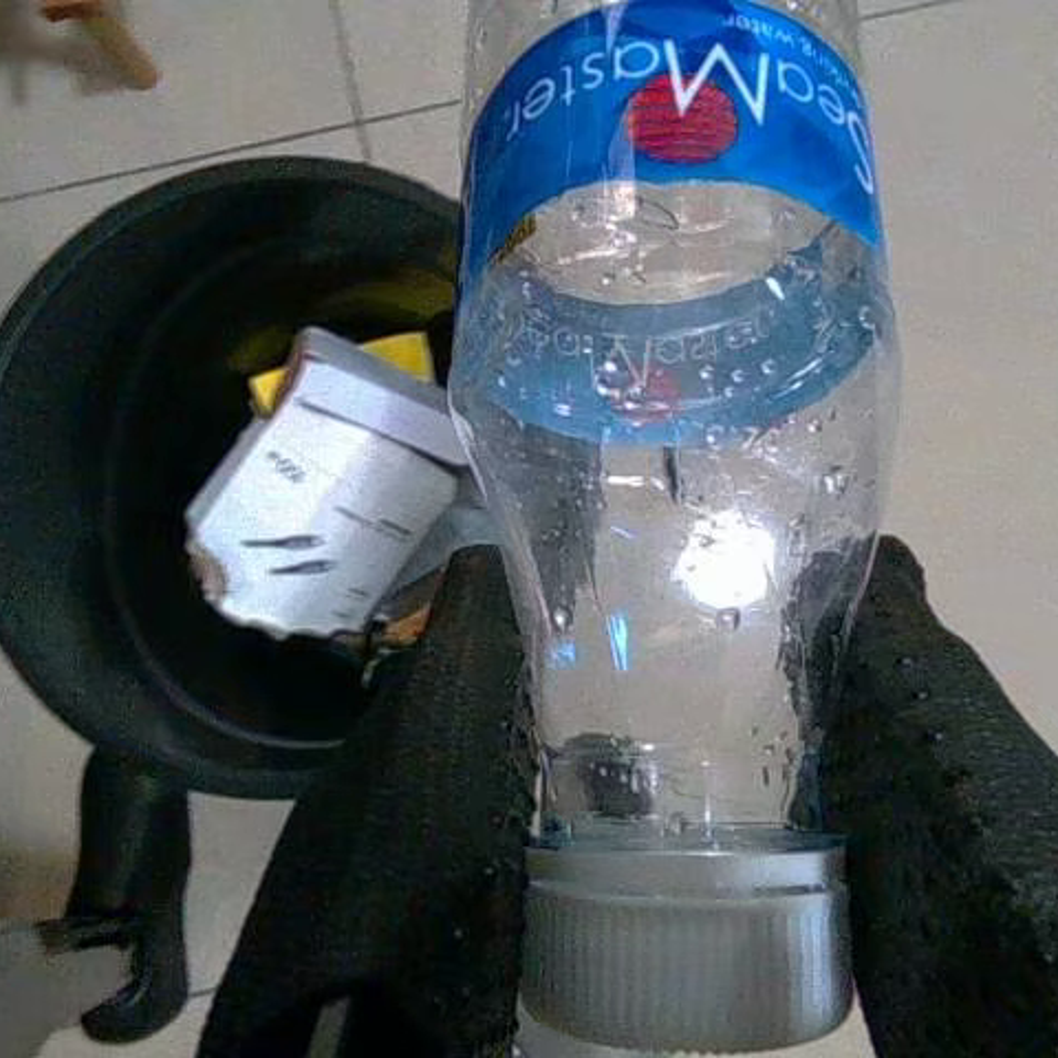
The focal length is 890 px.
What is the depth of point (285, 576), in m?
0.432
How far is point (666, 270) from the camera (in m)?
0.088
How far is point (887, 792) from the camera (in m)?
0.068
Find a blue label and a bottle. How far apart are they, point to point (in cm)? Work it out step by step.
Blue label: at (646, 89), depth ≈ 9.1 cm
Bottle: at (677, 380), depth ≈ 8.4 cm
Offset across the image ≈ 3.1 cm
Depth offset = 9.1 − 8.4 = 0.7 cm
Distance = √(offset across the image² + depth offset²) = √(3.1² + 0.7²) = 3.2 cm
